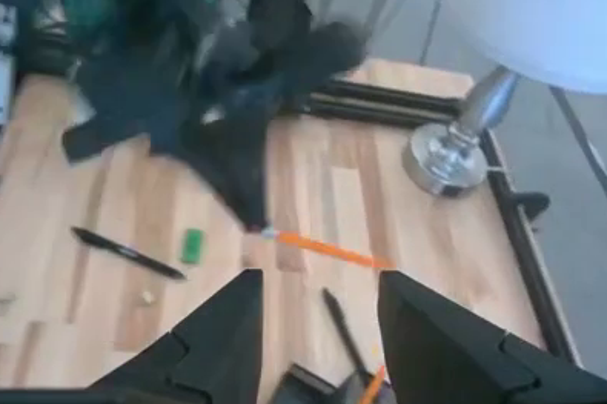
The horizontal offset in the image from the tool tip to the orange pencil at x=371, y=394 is 0.078 meters right.
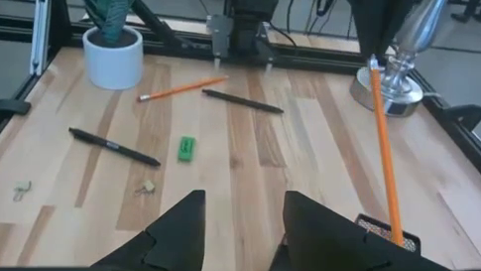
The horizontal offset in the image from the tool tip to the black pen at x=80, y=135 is 0.200 meters left.
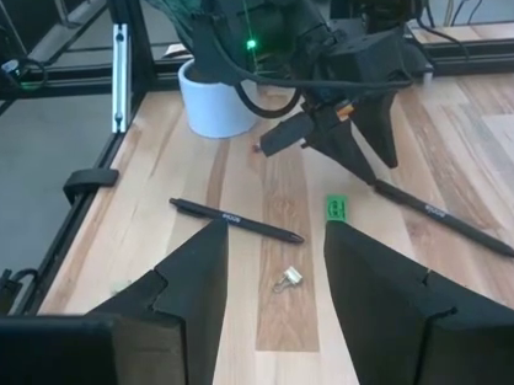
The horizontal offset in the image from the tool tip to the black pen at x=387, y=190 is 0.137 meters right.
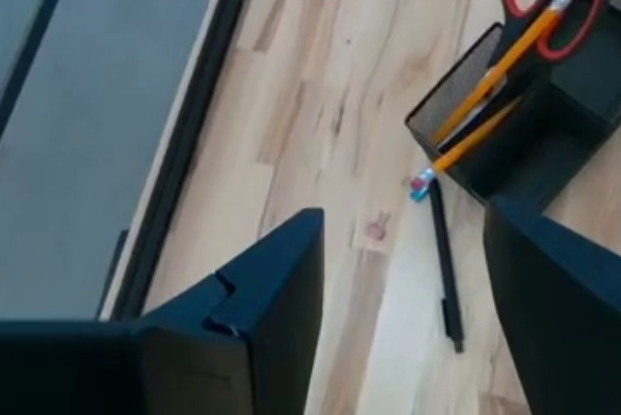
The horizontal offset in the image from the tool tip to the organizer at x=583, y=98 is 0.177 meters right.
